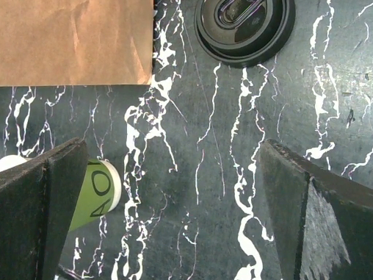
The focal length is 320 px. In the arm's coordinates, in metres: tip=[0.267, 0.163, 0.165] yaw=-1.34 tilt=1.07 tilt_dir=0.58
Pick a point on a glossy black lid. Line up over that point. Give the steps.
Glossy black lid: pixel (245, 14)
Going straight down, the gripper lands at: (268, 141)
Gap right in the image ≈ -0.005 m
Gap up in the image ≈ 0.105 m
Image right, in the arm's axes = (cos(yaw), sin(yaw)) = (cos(-1.34), sin(-1.34)) = (0.229, -0.973)
Image up, in the arm's axes = (-sin(yaw), cos(yaw)) = (0.973, 0.229)
Move = gap right × image right + gap up × image up = -0.005 × (0.229, -0.973) + 0.105 × (0.973, 0.229) = (0.101, 0.029) m
New position = tip + move = (0.267, 0.163) + (0.101, 0.029) = (0.368, 0.192) m
Distance to move = √(0.101² + 0.029²) = 0.105 m
Lined up to begin with (within 0.02 m)? 0.105 ≥ 0.02, so no
